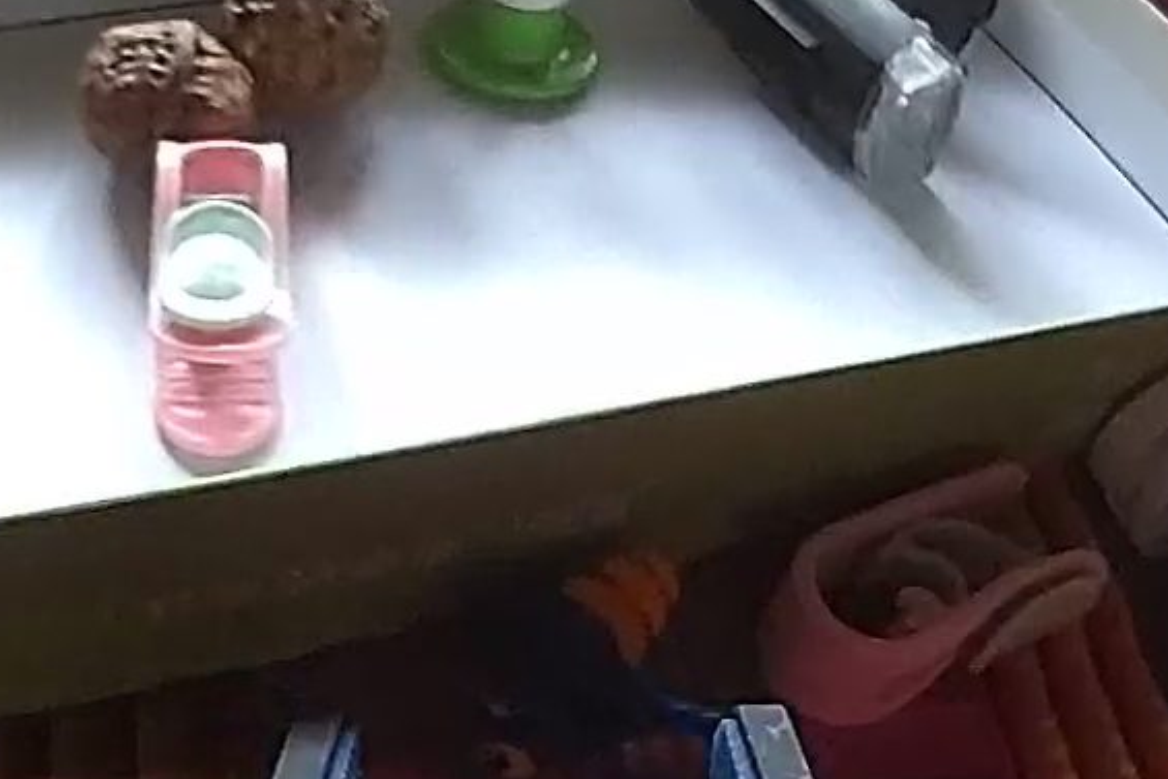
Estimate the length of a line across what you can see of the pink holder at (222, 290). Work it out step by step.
Actual size ≈ 1.7 cm
Edges: (149, 304), (290, 304)
Apparent size = 290 − 149 = 141 px
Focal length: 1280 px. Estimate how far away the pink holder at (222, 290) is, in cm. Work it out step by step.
Depth = focal length × actual size ÷ apparent size = 1280 × 1.7 ÷ 141 = 15.4 cm
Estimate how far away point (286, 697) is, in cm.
14.5
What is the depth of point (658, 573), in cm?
14.3
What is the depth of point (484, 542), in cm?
13.9
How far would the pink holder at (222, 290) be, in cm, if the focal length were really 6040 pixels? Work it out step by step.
Depth = focal length × actual size ÷ apparent size = 6040 × 1.7 ÷ 141 = 72.8 cm
